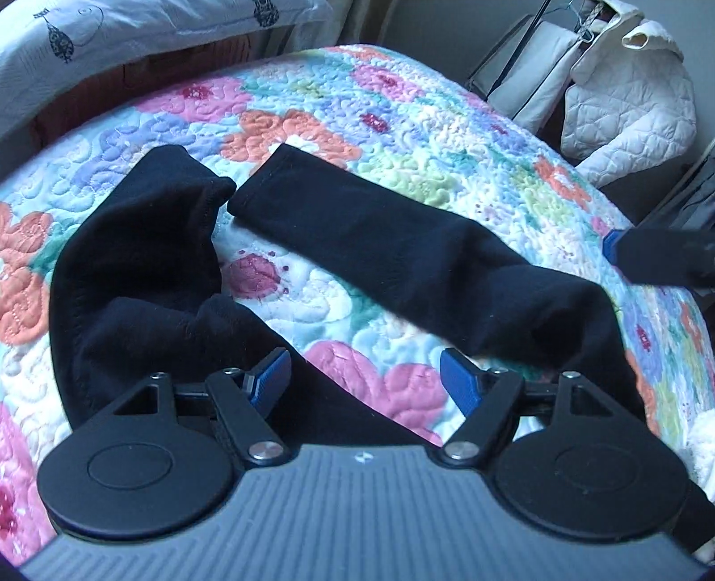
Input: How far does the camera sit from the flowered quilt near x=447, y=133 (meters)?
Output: Around 0.504 meters.
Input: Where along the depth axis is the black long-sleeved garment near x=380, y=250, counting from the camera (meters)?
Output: Around 0.291 meters.
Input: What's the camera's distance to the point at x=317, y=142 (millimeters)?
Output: Around 371 millimeters.
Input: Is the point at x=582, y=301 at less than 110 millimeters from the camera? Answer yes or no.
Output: No.
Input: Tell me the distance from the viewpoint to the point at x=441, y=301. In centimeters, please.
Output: Around 28.0 centimeters.
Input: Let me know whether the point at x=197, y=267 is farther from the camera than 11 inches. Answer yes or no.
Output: No.
